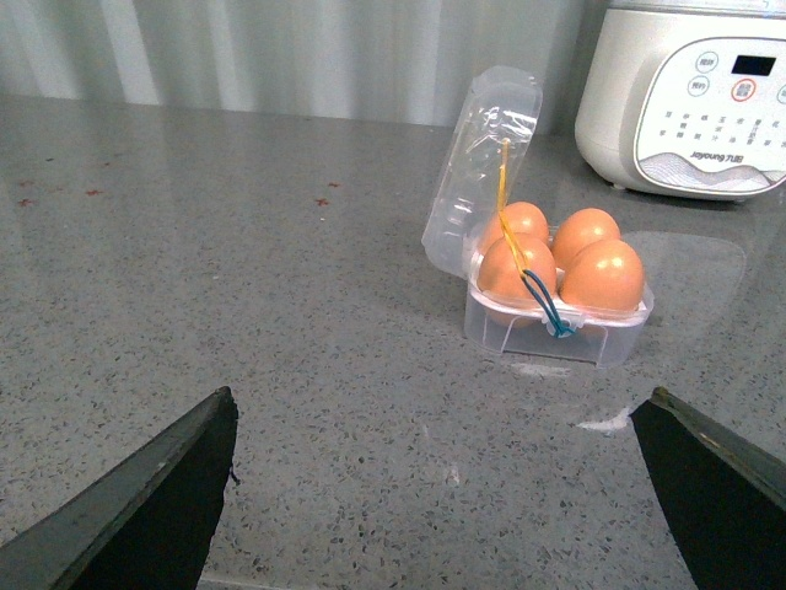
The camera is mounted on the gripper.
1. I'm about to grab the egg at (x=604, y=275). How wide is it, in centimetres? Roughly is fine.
4 cm
